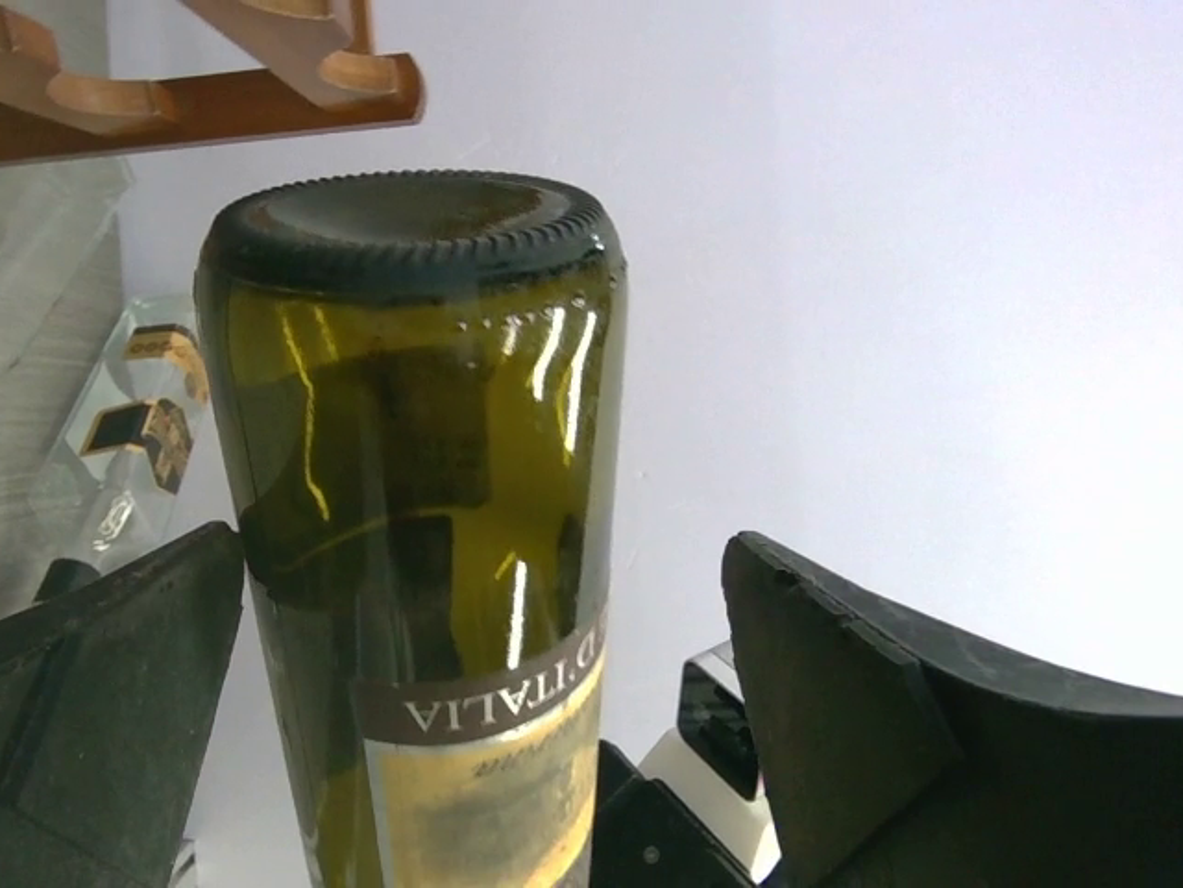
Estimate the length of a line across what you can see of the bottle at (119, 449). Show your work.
Real size: about 7.8 cm
Endpoints: (64, 429), (183, 474)
Apparent size = sqrt((183 - 64)^2 + (474 - 429)^2) = 127 px
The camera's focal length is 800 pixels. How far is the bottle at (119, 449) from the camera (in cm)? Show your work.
Depth = focal length * real size / apparent size = 800 * 7.8 / 127 = 49.1 cm
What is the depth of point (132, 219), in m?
0.624
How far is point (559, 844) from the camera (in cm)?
16.0
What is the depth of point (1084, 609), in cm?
58.9
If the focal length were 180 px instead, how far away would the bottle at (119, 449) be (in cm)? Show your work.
Depth = focal length * real size / apparent size = 180 * 7.8 / 127 = 11.1 cm
